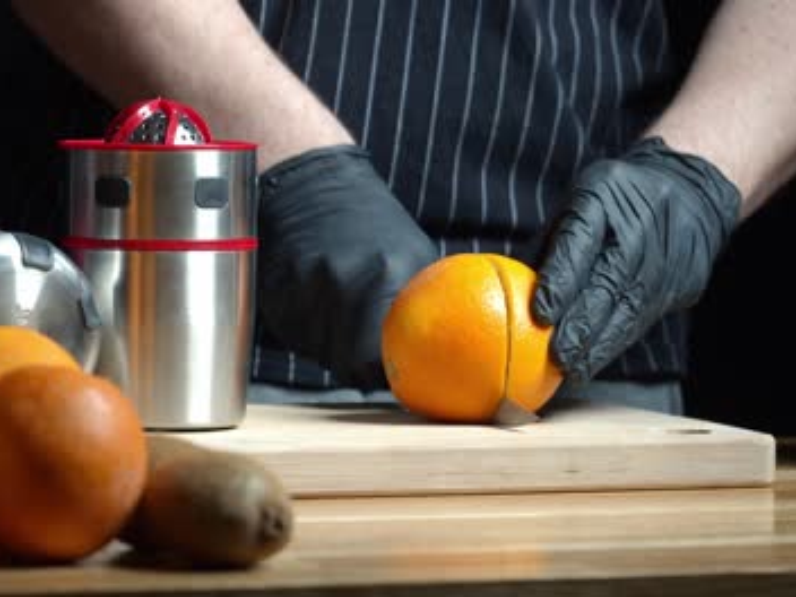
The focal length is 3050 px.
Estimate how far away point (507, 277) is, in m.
1.496
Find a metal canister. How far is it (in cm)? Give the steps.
Location: (168, 261)
Edges: (145, 102), (193, 428)
Apparent size = √((193 − 145)² + (428 − 102)²) = 330 px
Physical size ≈ 15.4 cm
Depth = focal length × physical size ÷ apparent size = 3050 × 15.4 ÷ 330 = 142.3 cm
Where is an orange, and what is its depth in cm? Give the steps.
Location: (53, 462)
Edges: (44, 559), (62, 367)
Apparent size = √((62 − 44)² + (559 − 367)²) = 193 px
Physical size ≈ 7.2 cm
Depth = focal length × physical size ÷ apparent size = 3050 × 7.2 ÷ 193 = 113.8 cm
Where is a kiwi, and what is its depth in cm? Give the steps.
Location: (209, 507)
Edges: (143, 491), (292, 525)
Apparent size = √((292 − 143)² + (525 − 491)²) = 153 px
Physical size ≈ 5.8 cm
Depth = focal length × physical size ÷ apparent size = 3050 × 5.8 ÷ 153 = 115.6 cm
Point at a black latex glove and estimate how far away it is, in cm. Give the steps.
Location: (333, 258)
Edges: (324, 148), (344, 383)
Apparent size = √((344 − 324)² + (383 − 148)²) = 236 px
Physical size ≈ 13.1 cm
Depth = focal length × physical size ÷ apparent size = 3050 × 13.1 ÷ 236 = 169.3 cm
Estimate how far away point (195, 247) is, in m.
1.419
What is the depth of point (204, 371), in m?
1.453
